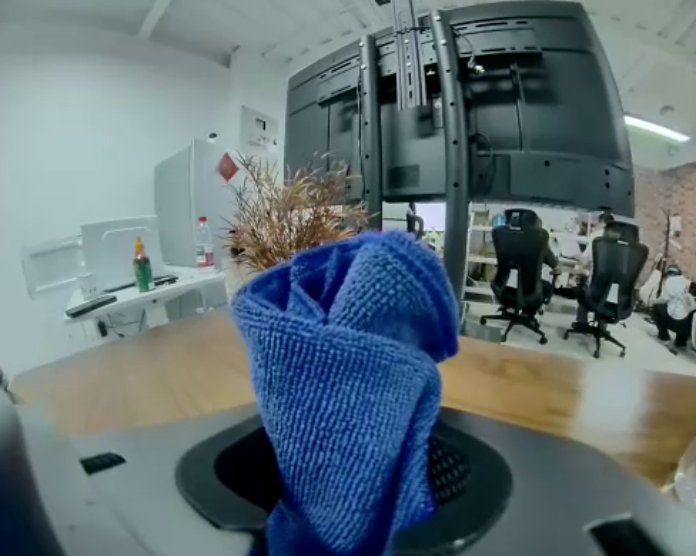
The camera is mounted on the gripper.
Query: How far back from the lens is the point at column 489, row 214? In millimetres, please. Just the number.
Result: 2483
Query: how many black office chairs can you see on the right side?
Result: two chairs
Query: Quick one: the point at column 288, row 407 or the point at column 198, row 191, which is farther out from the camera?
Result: point at column 198, row 191
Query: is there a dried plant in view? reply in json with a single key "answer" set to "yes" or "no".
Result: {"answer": "yes"}
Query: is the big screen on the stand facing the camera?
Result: no, its back is
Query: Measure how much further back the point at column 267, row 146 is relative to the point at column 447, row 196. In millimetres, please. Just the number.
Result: 1498
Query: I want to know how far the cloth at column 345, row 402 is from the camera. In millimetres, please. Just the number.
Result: 55
